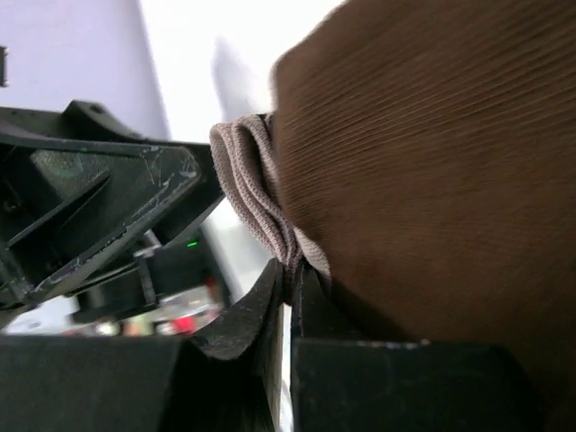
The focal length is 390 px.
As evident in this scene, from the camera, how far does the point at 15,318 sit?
0.772ft

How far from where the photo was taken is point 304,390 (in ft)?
0.10

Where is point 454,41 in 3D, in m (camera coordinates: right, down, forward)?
(0.027, -0.028, 0.061)

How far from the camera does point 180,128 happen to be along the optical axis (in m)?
0.44

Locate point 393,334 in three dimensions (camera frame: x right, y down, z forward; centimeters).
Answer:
(2.6, 3.0, 9.6)

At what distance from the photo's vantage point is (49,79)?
0.59 metres

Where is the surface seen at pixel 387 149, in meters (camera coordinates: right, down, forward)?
(0.021, -0.014, 0.081)

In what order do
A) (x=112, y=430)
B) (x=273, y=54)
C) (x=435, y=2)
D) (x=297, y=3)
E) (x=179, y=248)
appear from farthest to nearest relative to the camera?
(x=179, y=248)
(x=273, y=54)
(x=297, y=3)
(x=435, y=2)
(x=112, y=430)

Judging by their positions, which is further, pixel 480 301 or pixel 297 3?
pixel 297 3

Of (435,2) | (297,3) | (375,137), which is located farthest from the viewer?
(297,3)

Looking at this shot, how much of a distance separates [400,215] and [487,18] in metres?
0.04

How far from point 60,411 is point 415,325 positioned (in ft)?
0.24

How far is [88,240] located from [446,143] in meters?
0.15

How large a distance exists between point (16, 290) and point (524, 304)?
0.590ft

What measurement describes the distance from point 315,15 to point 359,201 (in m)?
0.05

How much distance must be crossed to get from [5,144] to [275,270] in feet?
0.42

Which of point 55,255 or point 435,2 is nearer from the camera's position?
point 435,2

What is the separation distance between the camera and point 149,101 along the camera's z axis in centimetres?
65.8

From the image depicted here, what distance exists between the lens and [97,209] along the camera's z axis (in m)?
0.16

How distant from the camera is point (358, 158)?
0.09 metres

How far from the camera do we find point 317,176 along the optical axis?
0.10 metres

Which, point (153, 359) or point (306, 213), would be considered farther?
point (306, 213)

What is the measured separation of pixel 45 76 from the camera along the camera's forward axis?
58.6cm
